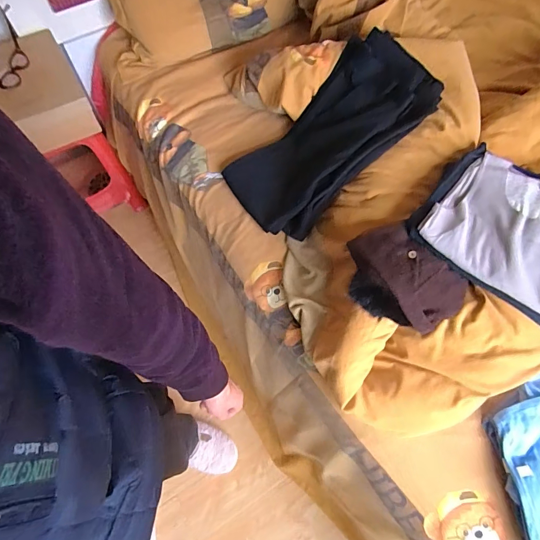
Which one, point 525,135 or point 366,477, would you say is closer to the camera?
point 366,477

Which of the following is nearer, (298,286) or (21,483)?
(21,483)

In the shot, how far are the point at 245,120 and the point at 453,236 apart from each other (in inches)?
24.89

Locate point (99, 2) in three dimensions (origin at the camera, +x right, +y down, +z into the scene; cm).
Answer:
(-46.5, -72.4, 112.2)

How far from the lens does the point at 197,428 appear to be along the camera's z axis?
1129 millimetres

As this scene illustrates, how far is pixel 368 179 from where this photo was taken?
34.74 inches

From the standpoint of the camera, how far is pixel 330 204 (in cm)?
89.2

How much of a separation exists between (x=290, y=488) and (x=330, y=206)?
0.852m

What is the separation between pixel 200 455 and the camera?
1.099 m

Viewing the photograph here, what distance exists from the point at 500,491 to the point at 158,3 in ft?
4.489

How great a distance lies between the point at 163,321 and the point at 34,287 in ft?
0.635

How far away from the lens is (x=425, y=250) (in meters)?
0.745

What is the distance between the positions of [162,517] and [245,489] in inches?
9.92

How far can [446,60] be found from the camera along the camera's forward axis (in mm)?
913

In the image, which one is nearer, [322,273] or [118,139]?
[322,273]

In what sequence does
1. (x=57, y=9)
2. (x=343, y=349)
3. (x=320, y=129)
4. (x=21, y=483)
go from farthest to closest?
(x=57, y=9), (x=320, y=129), (x=343, y=349), (x=21, y=483)

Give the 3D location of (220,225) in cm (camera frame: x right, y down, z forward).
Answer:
(-12.3, -10.5, 97.4)

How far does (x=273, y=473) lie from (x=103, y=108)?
1.269 m

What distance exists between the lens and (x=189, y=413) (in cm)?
116.2

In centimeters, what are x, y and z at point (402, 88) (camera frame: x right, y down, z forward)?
(28.8, -38.8, 85.3)

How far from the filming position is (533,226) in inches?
28.82

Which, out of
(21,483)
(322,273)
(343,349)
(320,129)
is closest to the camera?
(21,483)

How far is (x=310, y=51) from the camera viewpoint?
3.128 feet
